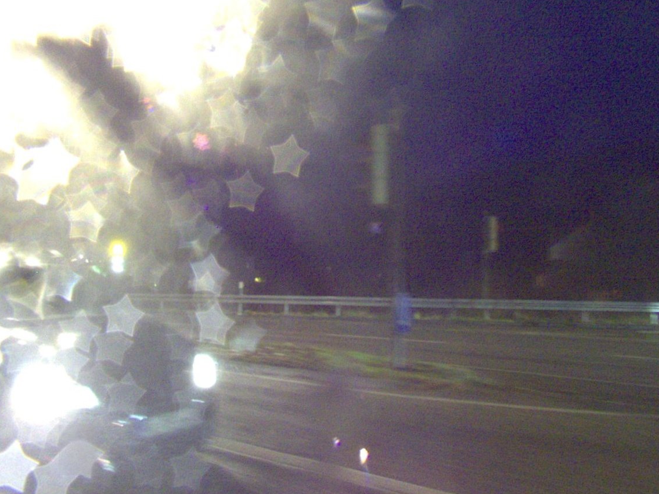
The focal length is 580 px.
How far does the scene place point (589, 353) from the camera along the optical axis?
11.1 m

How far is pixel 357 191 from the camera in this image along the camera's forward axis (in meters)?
8.67

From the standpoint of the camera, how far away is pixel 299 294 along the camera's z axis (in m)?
26.0

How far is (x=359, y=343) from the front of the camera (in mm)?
12609

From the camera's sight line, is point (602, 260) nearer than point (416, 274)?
No

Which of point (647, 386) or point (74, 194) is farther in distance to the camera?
point (74, 194)

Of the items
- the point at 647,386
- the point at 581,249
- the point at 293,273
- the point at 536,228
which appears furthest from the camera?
the point at 536,228

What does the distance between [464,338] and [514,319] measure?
7497 millimetres

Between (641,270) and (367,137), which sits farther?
(641,270)

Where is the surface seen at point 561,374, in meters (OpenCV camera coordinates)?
(3.24, 1.77, 8.76)

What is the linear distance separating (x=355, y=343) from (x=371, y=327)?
4.56m

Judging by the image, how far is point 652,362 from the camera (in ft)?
33.4

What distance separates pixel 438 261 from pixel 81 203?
55.9 feet

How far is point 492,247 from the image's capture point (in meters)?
20.8

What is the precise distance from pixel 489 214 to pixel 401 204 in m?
13.2

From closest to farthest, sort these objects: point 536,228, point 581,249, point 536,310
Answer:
point 536,310
point 581,249
point 536,228

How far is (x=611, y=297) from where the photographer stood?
24.9 meters

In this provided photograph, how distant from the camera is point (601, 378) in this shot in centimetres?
857

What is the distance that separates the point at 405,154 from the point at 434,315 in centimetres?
1480

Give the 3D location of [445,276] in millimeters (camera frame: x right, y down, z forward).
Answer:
(4798, 1245, 25593)

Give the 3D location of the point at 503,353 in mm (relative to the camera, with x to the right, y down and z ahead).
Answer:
(3124, 1902, 11135)

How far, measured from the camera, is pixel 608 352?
38.4 ft

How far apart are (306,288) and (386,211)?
673 inches
